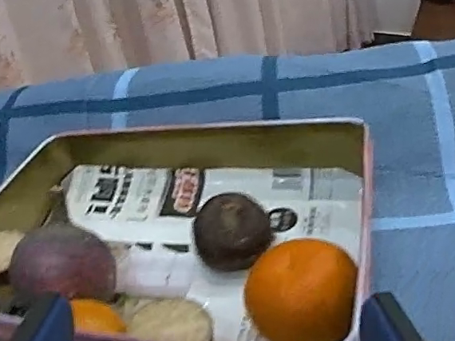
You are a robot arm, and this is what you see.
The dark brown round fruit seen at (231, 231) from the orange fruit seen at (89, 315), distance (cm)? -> 8.1
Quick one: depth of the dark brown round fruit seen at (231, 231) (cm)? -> 23.5
